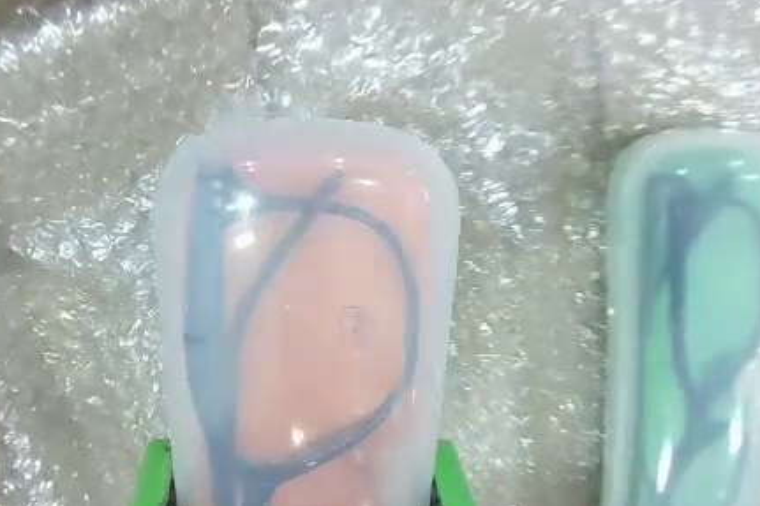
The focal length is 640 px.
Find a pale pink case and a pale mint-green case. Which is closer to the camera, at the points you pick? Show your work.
Pale pink case: pixel (305, 413), depth ≈ 13.2 cm
Pale mint-green case: pixel (690, 394), depth ≈ 16.6 cm
Comparison: 13.2 < 16.6
Closer to the camera: pale pink case
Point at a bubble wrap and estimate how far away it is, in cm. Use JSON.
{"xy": [487, 59], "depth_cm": 16.4}
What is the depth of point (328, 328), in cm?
13.1
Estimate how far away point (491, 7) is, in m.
0.159
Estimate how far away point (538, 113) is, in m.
0.168
